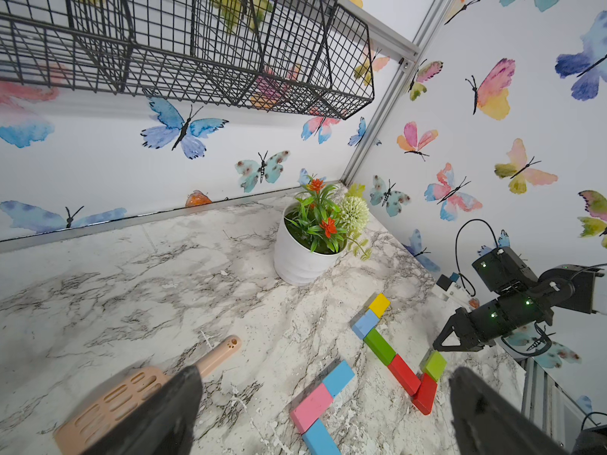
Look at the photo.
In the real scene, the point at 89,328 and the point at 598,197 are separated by 932 mm, point to point.
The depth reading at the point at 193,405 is 92 mm.
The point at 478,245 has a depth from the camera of 681 mm.
